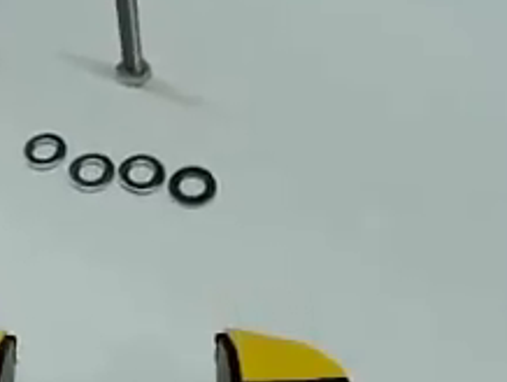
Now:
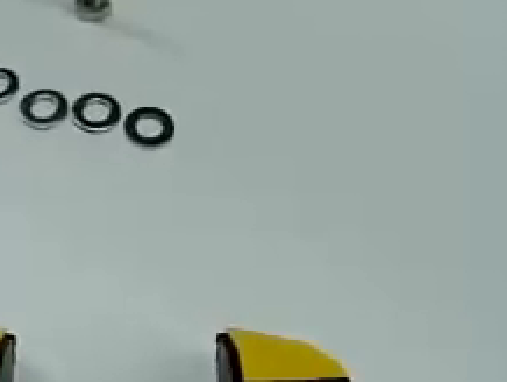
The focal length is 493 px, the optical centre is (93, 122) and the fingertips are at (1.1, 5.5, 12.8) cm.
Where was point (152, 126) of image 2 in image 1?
[195, 185]
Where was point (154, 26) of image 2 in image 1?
[194, 89]
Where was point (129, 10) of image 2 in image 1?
[167, 71]
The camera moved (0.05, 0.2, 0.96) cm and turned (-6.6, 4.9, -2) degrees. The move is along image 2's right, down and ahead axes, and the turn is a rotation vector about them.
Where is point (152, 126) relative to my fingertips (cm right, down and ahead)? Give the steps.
Same point in image 1: (195, 185)
Lens distortion: small
Corrected for the turn = (195, 185) rotated by (6.6, -4.9, 2) degrees = (150, 130)
Parallax in y = 130 - 126 = 4 px, too small to triangulate
Depth by eye ≈ 19.1 cm
Right of the camera = (x - centre x) · depth / focal length = (152 - 93) · 19.1 / 493 = 2.3 cm
Down from the camera = (y - centre y) · depth / focal length = (126 - 122) · 19.1 / 493 = 0.2 cm
From the fingertips = (right, down, depth) - fingertips = (2.3, 0.2, 19.1) - (1.1, 5.5, 12.8) = (1.2, -5.3, 6.3) cm
Between the fingers? no
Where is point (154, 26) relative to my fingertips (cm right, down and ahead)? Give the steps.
Same point in image 1: (194, 89)
Lens distortion: small
Corrected for the turn = (194, 89) rotated by (6.6, -4.9, 2) degrees = (154, 35)
Parallax in y = 35 - 26 = 9 px, too small to triangulate
Depth by eye ≈ 22.6 cm
Right of the camera = (x - centre x) · depth / focal length = (154 - 93) · 22.6 / 493 = 2.8 cm
Down from the camera = (y - centre y) · depth / focal length = (26 - 122) · 22.6 / 493 = -4.4 cm
From the fingertips = (right, down, depth) - fingertips = (2.8, -4.4, 22.6) - (1.1, 5.5, 12.8) = (1.7, -9.9, 9.8) cm
Between the fingers? no
